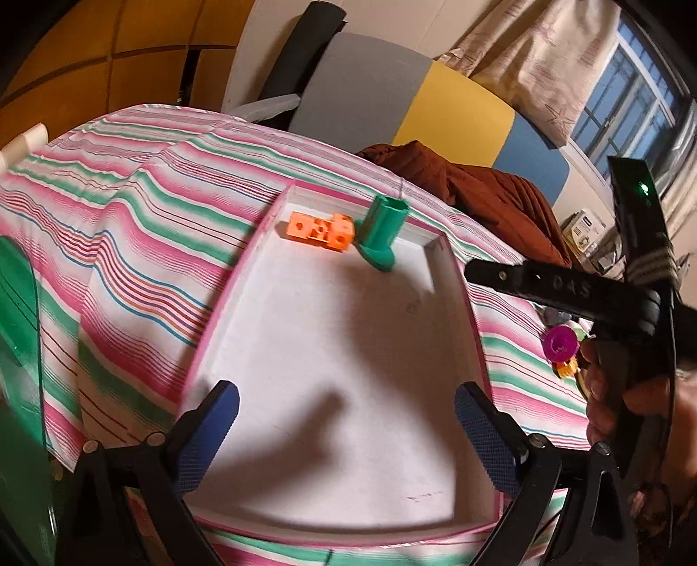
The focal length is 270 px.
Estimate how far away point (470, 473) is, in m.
0.15
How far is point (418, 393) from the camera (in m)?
0.18
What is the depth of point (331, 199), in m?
0.28
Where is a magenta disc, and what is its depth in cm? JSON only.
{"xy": [562, 344], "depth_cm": 28.5}
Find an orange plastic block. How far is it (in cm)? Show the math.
Location: (320, 231)
Edges: (288, 220), (354, 237)
Span in the image = √((354 - 288)² + (237 - 220)²) = 68 px
Physical span ≈ 6.2 cm
Depth = focal length · physical span / span in the image = 270 · 6.2 / 68 = 24.6 cm
